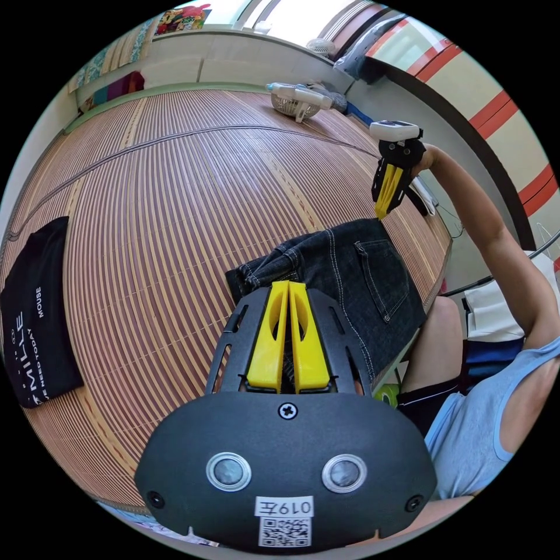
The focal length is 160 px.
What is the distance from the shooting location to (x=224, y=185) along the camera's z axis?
269 millimetres

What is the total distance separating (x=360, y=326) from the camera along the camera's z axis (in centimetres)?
25.0

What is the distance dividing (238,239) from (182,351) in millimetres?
182

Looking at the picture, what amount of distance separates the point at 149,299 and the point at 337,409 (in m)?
0.241

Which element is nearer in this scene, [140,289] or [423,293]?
[140,289]

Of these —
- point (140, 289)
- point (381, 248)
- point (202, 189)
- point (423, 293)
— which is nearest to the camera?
point (140, 289)

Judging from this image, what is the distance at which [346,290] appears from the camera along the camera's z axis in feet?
0.858

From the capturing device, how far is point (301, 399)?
5.0cm

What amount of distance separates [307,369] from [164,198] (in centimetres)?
33.2

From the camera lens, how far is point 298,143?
0.435 metres

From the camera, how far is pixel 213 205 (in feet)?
0.819

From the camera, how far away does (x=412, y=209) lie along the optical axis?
2.106 feet

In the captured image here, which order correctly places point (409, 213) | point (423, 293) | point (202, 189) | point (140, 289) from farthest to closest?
1. point (409, 213)
2. point (423, 293)
3. point (202, 189)
4. point (140, 289)

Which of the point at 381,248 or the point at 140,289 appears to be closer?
the point at 140,289

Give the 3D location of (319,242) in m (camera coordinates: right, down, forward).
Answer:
(0.055, -0.065, 0.243)

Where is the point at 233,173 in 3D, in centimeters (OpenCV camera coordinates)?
(-10.7, -23.2, 28.6)

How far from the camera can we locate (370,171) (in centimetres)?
59.0

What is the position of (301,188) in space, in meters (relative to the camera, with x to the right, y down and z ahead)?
(0.041, -0.225, 0.343)

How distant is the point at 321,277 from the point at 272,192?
0.207 meters

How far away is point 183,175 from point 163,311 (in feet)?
0.868

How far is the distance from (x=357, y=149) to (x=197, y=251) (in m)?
0.983

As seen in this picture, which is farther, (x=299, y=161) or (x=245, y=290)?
(x=299, y=161)

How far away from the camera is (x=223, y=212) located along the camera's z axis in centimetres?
25.2
